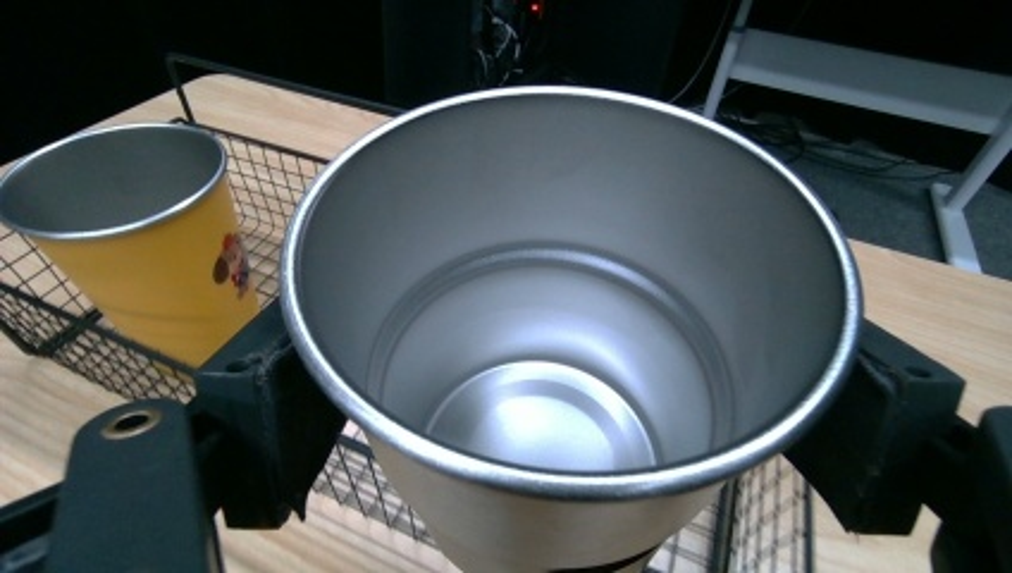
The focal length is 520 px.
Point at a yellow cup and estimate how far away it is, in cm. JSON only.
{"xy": [118, 196], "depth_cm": 25.2}
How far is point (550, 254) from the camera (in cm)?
11.2
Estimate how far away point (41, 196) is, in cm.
22.3
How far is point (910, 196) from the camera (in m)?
1.548
